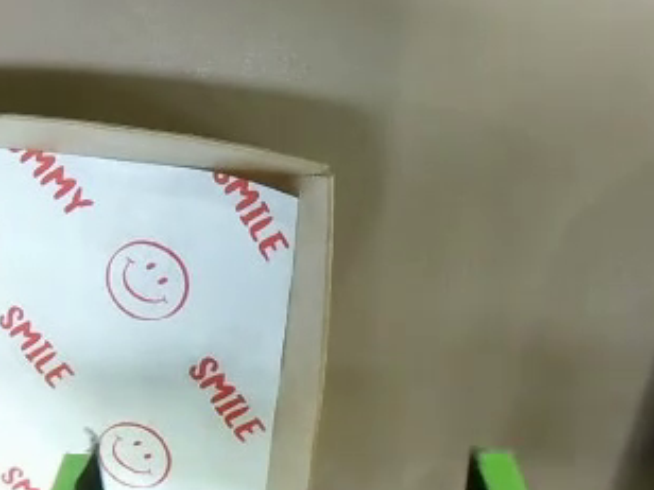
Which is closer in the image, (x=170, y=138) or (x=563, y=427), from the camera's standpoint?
(x=170, y=138)

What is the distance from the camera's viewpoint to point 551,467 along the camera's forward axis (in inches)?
6.61

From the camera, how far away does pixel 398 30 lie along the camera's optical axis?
13.9 centimetres

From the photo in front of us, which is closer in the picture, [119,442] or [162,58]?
[162,58]

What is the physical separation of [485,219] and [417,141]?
0.02 meters

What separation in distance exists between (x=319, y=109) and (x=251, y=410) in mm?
63

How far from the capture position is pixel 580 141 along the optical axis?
0.14m

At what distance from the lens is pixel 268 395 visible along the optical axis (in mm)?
156

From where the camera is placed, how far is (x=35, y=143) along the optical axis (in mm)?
139

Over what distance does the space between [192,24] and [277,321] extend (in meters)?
0.06

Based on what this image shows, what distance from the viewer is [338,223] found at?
15.1 centimetres

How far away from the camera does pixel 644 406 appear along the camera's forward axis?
16.2cm

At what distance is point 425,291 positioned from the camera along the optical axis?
156mm

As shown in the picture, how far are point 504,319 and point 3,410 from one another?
113 mm

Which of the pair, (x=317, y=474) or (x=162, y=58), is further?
(x=317, y=474)

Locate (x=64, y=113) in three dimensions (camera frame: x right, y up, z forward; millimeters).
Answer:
(-52, 27, 146)

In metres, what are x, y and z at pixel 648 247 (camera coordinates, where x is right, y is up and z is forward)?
(0.067, 0.000, 0.151)

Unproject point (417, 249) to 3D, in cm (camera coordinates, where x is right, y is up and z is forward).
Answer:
(1.8, -0.1, 15.3)

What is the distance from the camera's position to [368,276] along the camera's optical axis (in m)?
0.15

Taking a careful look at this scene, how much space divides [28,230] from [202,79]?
4.7 cm
